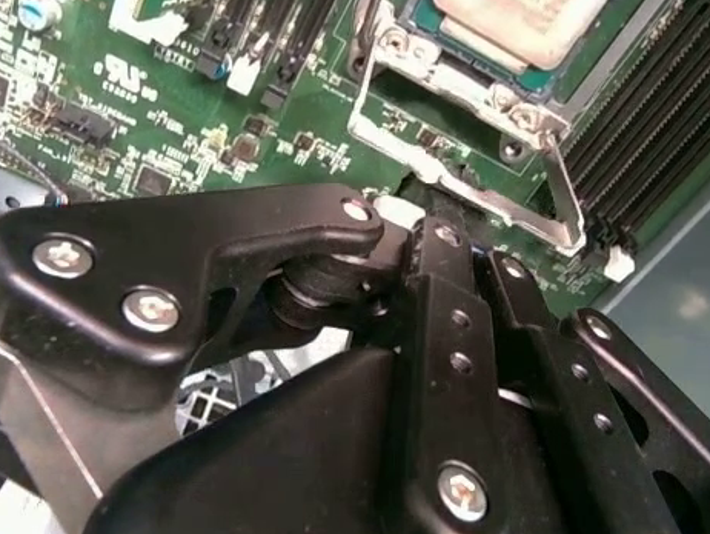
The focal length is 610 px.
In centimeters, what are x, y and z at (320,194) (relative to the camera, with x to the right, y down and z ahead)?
(-0.6, -1.3, 11.1)

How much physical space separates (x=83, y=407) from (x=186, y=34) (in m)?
0.146

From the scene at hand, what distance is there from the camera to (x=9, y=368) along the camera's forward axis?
0.070 metres

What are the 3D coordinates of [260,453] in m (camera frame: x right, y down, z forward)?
(-0.010, 0.019, 0.066)

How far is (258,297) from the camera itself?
10.9 centimetres

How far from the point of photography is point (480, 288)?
12.0 cm

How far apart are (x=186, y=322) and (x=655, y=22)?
16.2 centimetres

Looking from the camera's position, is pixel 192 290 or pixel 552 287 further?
pixel 552 287

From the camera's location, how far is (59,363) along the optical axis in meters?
0.069

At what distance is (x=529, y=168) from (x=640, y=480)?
13.9cm

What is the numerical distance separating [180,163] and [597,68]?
0.139m

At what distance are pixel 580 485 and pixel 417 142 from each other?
141 mm

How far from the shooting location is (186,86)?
0.195 meters

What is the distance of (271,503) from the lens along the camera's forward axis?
61 millimetres

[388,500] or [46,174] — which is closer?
[388,500]

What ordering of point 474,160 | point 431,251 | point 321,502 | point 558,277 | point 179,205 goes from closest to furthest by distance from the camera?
point 321,502 → point 179,205 → point 431,251 → point 474,160 → point 558,277

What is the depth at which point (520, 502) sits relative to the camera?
7.4 cm

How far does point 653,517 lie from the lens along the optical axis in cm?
7.1

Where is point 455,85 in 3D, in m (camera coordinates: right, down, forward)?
(0.031, -0.055, 0.181)

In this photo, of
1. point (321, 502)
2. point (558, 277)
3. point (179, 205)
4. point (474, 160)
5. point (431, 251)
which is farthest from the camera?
point (558, 277)

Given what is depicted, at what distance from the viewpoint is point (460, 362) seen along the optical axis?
0.276ft

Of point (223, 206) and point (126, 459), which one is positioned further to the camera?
point (223, 206)

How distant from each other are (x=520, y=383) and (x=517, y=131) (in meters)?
0.112
